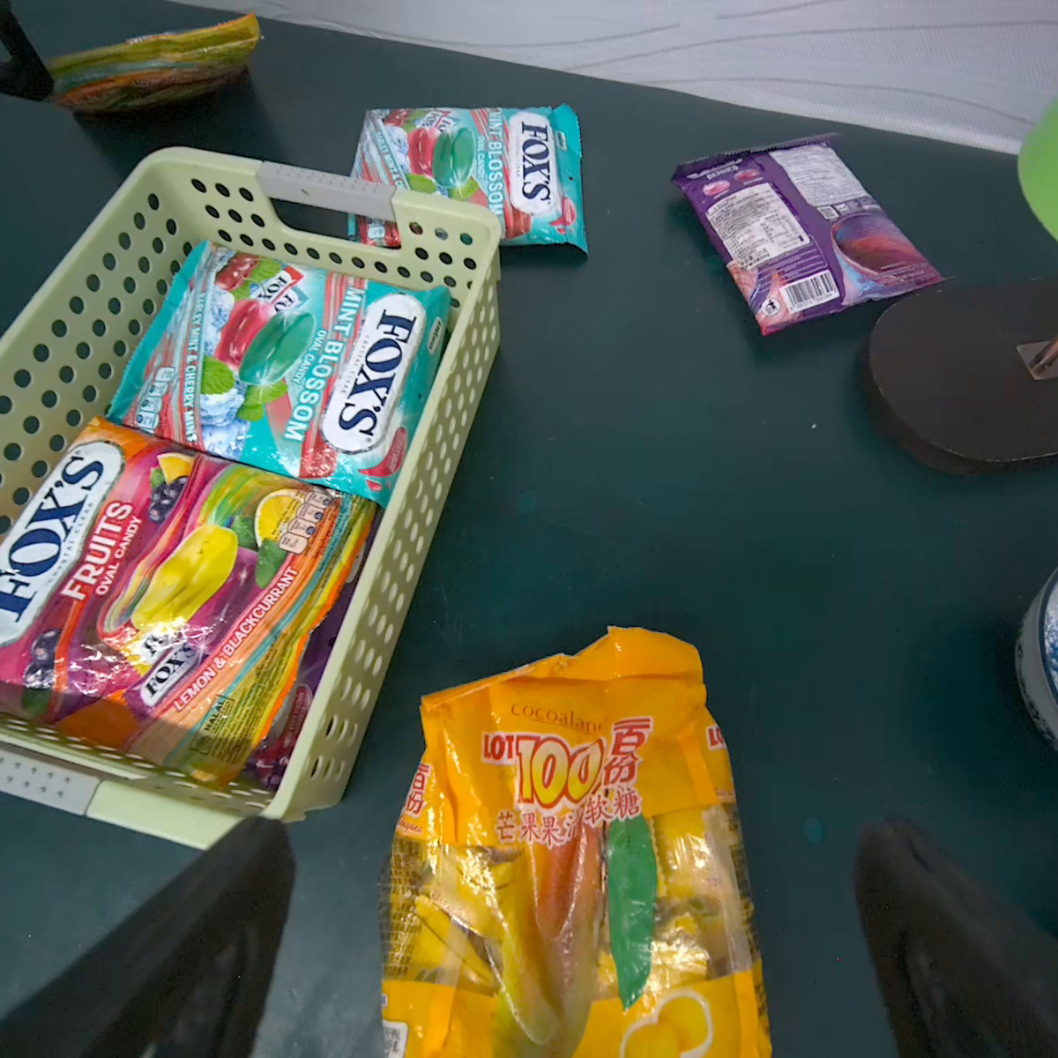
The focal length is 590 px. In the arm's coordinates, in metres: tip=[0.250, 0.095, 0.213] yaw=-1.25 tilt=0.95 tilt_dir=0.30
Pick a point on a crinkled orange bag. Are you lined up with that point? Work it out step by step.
Crinkled orange bag: at (565, 905)
Where the gripper would land, going straight down: (553, 857)
Offset right in the picture ≈ 0.004 m
Offset up in the picture ≈ -0.015 m
Picture right, in the arm's axes = (cos(yaw), sin(yaw)) = (cos(-1.25), sin(-1.25)) = (0.315, -0.949)
Picture up, in the arm's axes = (-sin(yaw), cos(yaw)) = (0.949, 0.315)
Move = offset right * picture right + offset up * picture up = 0.004 * (0.315, -0.949) + (-0.015) * (0.949, 0.315) = (-0.013, -0.009) m
New position = tip + move = (0.250, 0.095) + (-0.013, -0.009) = (0.237, 0.086) m
Length of the move = sqrt((-0.013)^2 + (-0.009)^2) = 0.016 m
Lined up (within 0.02 m)? 0.016 < 0.02, so yes
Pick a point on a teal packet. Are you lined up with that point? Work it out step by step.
Teal packet: at (283, 365)
Where the gripper would land, going straight down: (553, 857)
Offset right in the picture ≈ -0.154 m
Offset up in the picture ≈ 0.225 m
Picture right, in the arm's axes = (cos(yaw), sin(yaw)) = (cos(-1.25), sin(-1.25)) = (0.315, -0.949)
Picture up, in the arm's axes = (-sin(yaw), cos(yaw)) = (0.949, 0.315)
Move = offset right * picture right + offset up * picture up = -0.154 * (0.315, -0.949) + 0.225 * (0.949, 0.315) = (0.165, 0.217) m
New position = tip + move = (0.250, 0.095) + (0.165, 0.217) = (0.415, 0.312) m
Length of the move = sqrt(0.165^2 + 0.217^2) = 0.273 m
Lined up (within 0.02 m)? 0.273 >= 0.02, so no
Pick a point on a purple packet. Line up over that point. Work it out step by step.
Purple packet: at (812, 248)
Where the gripper would land, going straight down: (553, 857)
Offset right in the picture ≈ 0.177 m
Offset up in the picture ≈ 0.351 m
Picture right, in the arm's axes = (cos(yaw), sin(yaw)) = (cos(-1.25), sin(-1.25)) = (0.315, -0.949)
Picture up, in the arm's axes = (-sin(yaw), cos(yaw)) = (0.949, 0.315)
Move = offset right * picture right + offset up * picture up = 0.177 * (0.315, -0.949) + 0.351 * (0.949, 0.315) = (0.389, -0.057) m
New position = tip + move = (0.250, 0.095) + (0.389, -0.057) = (0.639, 0.038) m
Length of the move = sqrt(0.389^2 + (-0.057)^2) = 0.393 m
Lined up to begin with (within 0.02 m)? 0.393 >= 0.02, so no
